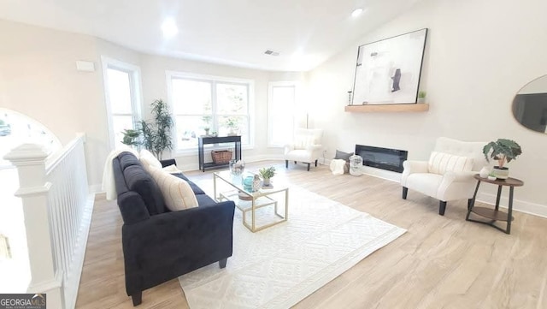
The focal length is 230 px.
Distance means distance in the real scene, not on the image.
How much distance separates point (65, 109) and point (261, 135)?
4135mm

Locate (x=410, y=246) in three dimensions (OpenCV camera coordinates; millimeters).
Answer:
(1416, 944, 2338)

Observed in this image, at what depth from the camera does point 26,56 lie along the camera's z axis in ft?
9.83

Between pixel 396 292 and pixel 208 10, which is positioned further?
pixel 208 10

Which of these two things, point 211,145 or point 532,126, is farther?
point 211,145

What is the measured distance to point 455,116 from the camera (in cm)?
367

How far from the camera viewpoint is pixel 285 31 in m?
4.14

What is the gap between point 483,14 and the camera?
3.31 metres

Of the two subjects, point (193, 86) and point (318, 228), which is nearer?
point (318, 228)

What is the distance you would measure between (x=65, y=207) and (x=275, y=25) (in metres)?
3.80

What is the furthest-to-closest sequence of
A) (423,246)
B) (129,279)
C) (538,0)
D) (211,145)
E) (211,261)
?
(211,145)
(538,0)
(423,246)
(211,261)
(129,279)

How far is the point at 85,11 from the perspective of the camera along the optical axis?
9.38 feet

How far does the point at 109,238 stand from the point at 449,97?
5.16 metres

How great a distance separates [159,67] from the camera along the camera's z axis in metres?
4.69

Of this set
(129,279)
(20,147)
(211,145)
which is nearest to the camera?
(20,147)

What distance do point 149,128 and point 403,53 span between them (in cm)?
507

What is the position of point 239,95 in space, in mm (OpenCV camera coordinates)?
(-897, -1566, 6016)

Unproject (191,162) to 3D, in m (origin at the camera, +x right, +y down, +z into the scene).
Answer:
(-1.93, 0.18, 5.36)

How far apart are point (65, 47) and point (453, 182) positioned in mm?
5562

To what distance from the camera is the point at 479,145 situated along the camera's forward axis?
3084mm

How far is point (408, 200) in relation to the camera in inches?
139

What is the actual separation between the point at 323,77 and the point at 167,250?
5345 millimetres

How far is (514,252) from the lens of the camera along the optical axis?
2.22 m
